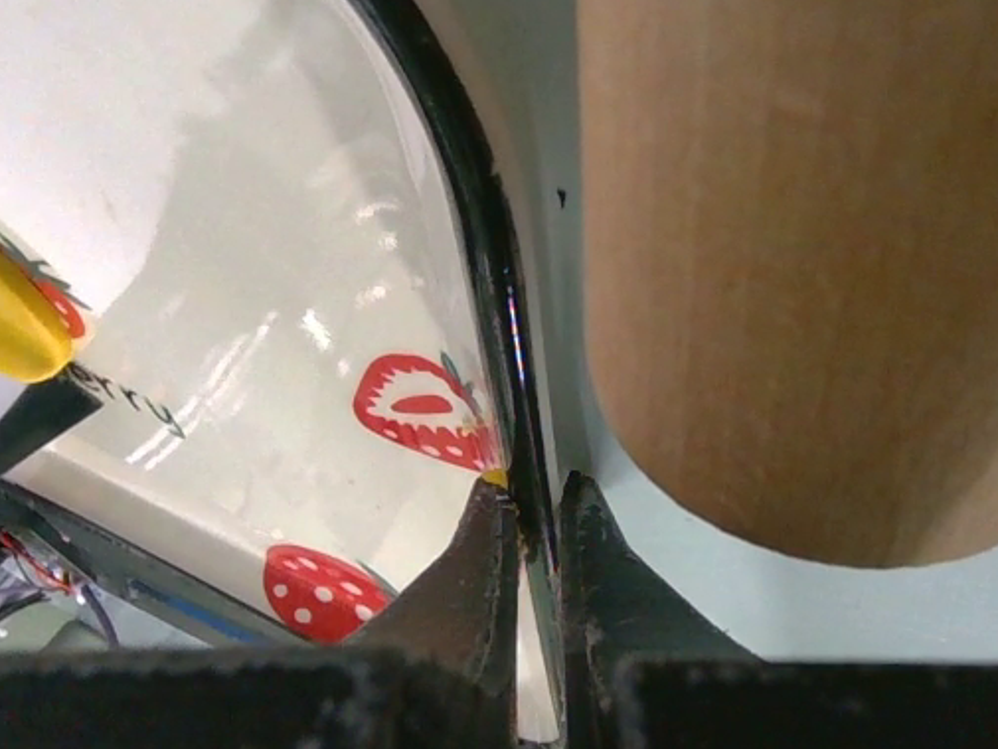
Lateral offset, tool tip to the wooden rolling pin located at column 969, row 137?
Answer:
0.7 inches to the right
